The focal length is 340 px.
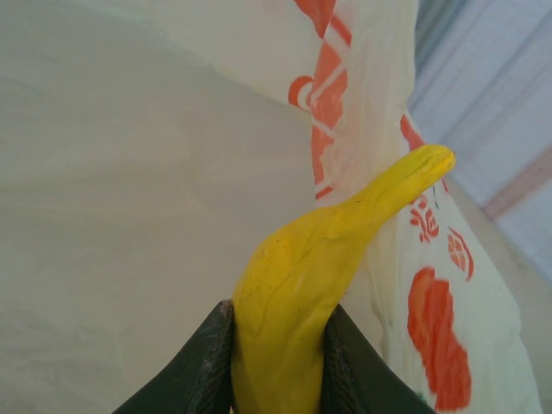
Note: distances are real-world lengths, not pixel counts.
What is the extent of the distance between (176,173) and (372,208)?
0.289 meters

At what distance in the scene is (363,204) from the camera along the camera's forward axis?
0.097m

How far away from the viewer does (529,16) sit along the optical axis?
46.2 cm

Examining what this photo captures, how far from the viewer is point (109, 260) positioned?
27.1 cm

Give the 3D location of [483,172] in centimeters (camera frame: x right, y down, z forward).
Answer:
(33.0, -5.2, 53.1)

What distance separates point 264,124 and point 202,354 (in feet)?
1.376

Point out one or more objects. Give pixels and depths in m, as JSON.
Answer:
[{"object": "yellow banana", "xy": [315, 276], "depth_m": 0.085}]

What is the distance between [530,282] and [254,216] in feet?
1.185

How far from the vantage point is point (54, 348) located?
0.219m

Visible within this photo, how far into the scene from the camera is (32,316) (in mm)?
227

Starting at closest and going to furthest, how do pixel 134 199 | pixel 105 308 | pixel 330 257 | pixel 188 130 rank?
pixel 330 257, pixel 105 308, pixel 134 199, pixel 188 130

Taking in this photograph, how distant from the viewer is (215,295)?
0.279m

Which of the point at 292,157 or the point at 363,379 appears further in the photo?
the point at 292,157

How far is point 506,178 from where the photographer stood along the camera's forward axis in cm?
50.3

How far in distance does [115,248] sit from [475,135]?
0.540 meters

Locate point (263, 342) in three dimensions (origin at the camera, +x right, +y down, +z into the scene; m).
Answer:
(-0.002, 0.033, 0.080)

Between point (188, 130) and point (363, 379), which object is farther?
point (188, 130)

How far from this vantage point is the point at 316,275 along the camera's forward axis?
85 mm
